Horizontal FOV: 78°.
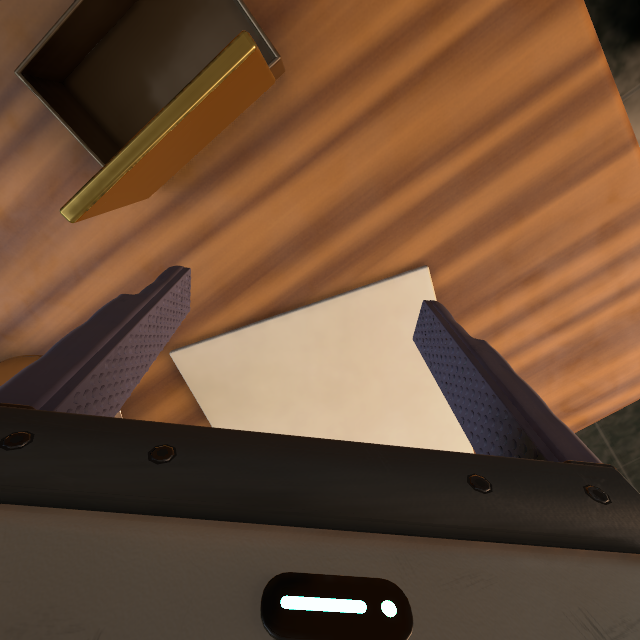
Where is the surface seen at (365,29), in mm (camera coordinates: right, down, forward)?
(30, -194, 261)

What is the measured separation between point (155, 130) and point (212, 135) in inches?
3.01

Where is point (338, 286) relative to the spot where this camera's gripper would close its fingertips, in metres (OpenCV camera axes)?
(0.023, -0.021, 0.127)

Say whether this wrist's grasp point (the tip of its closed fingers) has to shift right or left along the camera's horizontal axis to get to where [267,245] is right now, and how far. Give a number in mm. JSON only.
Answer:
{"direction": "left", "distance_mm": 36}

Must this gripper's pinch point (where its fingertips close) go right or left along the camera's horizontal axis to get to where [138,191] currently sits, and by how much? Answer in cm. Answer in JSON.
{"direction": "left", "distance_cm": 9.2}

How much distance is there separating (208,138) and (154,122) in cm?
7.5

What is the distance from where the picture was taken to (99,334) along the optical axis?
0.12m

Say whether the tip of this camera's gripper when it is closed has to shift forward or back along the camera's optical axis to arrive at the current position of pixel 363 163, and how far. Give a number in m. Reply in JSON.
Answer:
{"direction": "forward", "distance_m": 0.087}

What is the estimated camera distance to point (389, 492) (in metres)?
0.07

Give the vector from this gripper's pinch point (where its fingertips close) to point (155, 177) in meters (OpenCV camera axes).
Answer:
(-0.083, -0.070, 0.007)

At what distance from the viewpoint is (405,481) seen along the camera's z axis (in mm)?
72

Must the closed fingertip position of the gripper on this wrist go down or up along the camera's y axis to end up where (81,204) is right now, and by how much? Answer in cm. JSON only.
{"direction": "up", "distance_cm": 4.2}

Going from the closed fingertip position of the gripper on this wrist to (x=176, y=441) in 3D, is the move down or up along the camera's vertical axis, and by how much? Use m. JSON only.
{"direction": "down", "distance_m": 0.030}

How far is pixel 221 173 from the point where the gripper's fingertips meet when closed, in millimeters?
151

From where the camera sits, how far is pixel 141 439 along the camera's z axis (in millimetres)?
71

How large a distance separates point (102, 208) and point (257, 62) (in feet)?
0.32

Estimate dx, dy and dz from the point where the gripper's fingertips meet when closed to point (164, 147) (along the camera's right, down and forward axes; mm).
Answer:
(-62, -69, -33)

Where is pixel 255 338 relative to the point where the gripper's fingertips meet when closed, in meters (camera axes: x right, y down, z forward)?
(-0.050, 0.024, 0.139)

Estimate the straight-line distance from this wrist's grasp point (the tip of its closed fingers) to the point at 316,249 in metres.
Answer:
0.12

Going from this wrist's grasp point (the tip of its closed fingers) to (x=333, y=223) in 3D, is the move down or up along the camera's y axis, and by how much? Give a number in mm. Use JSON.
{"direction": "up", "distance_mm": 69}
